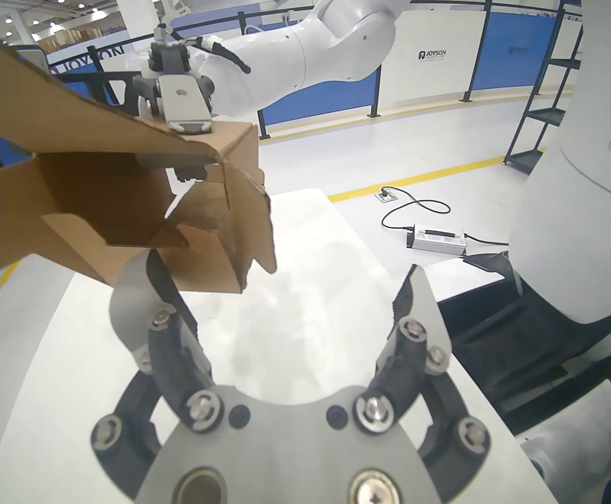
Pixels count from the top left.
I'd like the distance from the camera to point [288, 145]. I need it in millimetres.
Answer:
2632 mm.
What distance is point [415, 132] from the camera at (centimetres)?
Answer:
240.8 cm.
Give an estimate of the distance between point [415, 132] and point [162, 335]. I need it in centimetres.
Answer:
303.4 cm.
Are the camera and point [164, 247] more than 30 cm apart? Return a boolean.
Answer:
False
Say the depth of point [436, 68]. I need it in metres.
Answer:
2.738 m.
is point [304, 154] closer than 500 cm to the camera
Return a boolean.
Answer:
True
